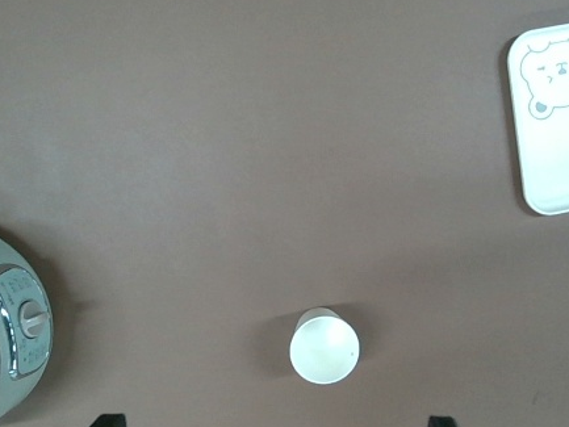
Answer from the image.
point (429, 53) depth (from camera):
613 mm.
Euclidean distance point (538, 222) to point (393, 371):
262 mm.
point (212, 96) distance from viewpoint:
617 mm.
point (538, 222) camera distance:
624 mm.
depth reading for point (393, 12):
610 mm.
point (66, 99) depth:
617 mm.
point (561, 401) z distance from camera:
639 mm.
